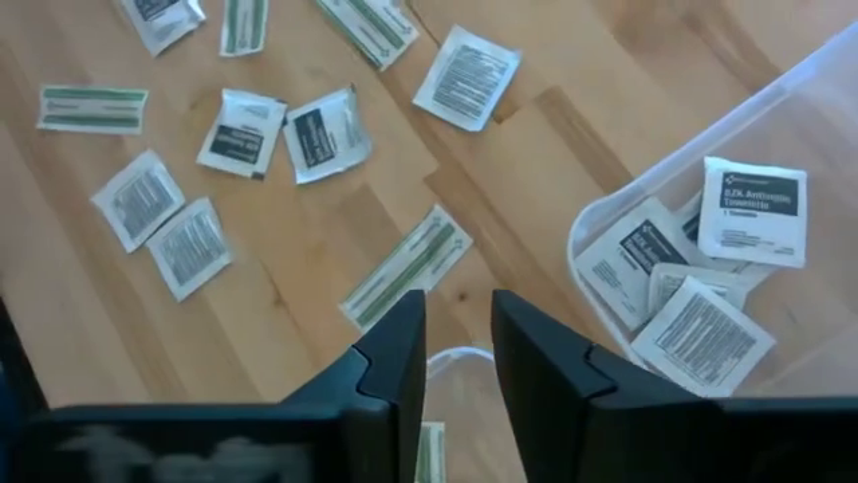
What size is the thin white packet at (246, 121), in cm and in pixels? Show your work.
True span ≈ 5.6 cm
Opposite edges: (230, 172), (255, 94)
Apparent span = √((255 − 230)² + (172 − 94)²) = 82 px
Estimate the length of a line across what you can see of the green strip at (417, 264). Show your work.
True span ≈ 8.3 cm
Opposite edges: (360, 325), (452, 228)
Apparent span = √((452 − 360)² + (325 − 228)²) = 134 px
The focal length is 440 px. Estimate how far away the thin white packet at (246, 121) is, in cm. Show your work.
Distance from the camera = focal length × true span ÷ apparent span = 440 × 5.6 ÷ 82 = 30.0 cm
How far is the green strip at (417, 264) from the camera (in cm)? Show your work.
Distance from the camera = focal length × true span ÷ apparent span = 440 × 8.3 ÷ 134 = 27.3 cm
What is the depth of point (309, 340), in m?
0.275
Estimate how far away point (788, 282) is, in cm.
23.1
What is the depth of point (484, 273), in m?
0.261
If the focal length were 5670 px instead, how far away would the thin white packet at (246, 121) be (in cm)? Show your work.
Distance from the camera = focal length × true span ÷ apparent span = 5670 × 5.6 ÷ 82 = 387.2 cm
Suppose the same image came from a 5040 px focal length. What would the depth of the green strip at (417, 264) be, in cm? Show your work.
Distance from the camera = focal length × true span ÷ apparent span = 5040 × 8.3 ÷ 134 = 312.2 cm
